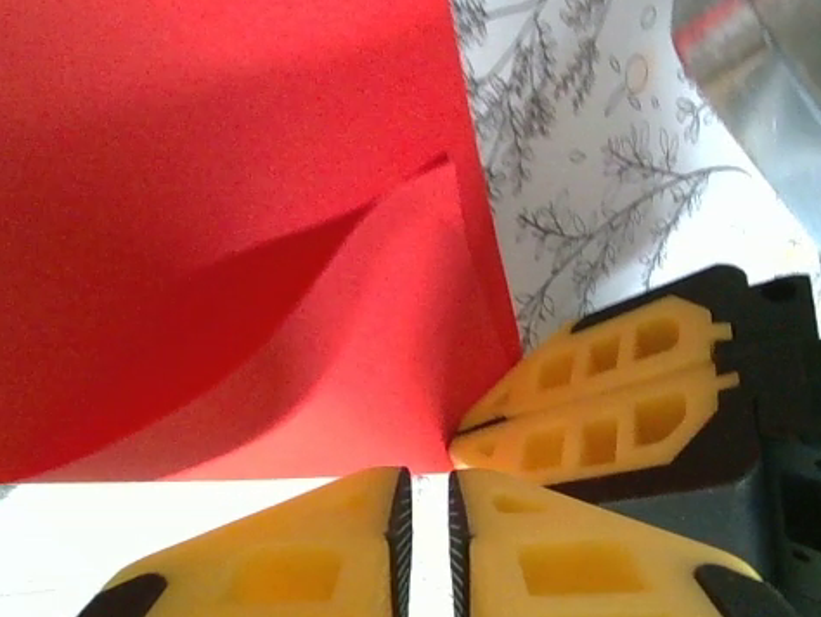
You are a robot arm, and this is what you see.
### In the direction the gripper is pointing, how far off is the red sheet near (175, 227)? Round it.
1 in.

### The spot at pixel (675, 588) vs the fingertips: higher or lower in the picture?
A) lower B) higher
A) lower

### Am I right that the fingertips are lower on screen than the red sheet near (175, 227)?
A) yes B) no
A) yes

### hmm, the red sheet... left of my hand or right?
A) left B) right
A) left

